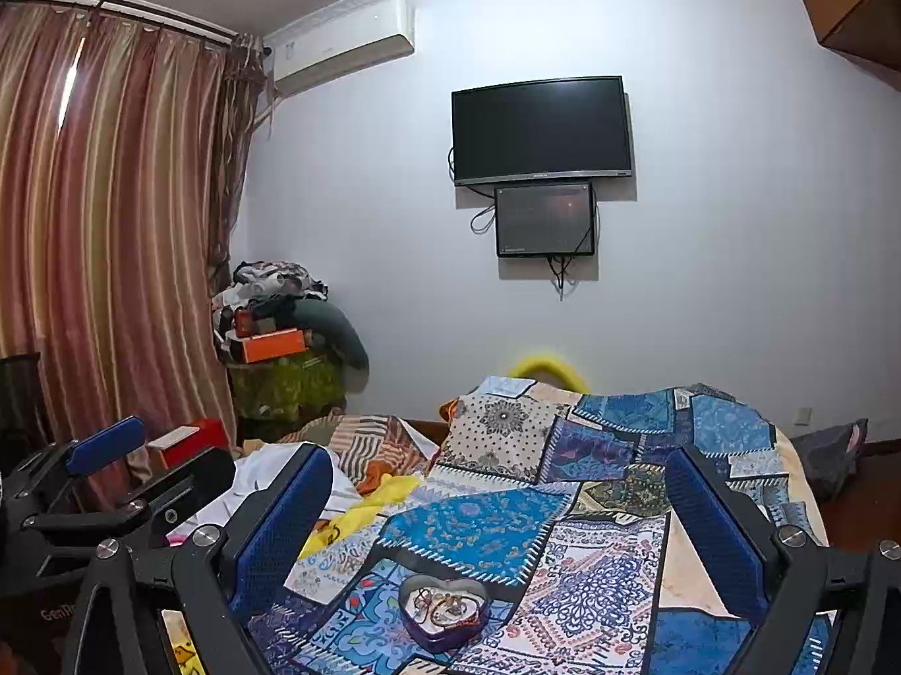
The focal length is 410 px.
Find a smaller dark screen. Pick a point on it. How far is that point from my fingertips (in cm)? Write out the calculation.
Where the fingertips would meet: pixel (497, 450), depth ≈ 12.9 cm
Smaller dark screen: pixel (544, 220), depth ≈ 154.4 cm
Forward = object depth − fingertip depth = 154.4 − 12.9 = 141.5 cm
Right of the fingertips ≈ 19.8 cm
Down from the fingertips ≈ -49.6 cm
Straight-line distance = √(forward² + right² + down²) = √(141.5² + 19.8² + (-49.6)²) = 151.2 cm
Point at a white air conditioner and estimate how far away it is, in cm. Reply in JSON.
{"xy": [343, 43], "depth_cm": 154.1}
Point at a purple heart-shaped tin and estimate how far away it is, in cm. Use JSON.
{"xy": [445, 616], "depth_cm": 35.6}
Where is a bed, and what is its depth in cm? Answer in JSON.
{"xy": [678, 666], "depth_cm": 23.3}
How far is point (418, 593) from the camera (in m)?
0.40
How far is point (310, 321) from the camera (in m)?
1.68
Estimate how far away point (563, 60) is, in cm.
144.5
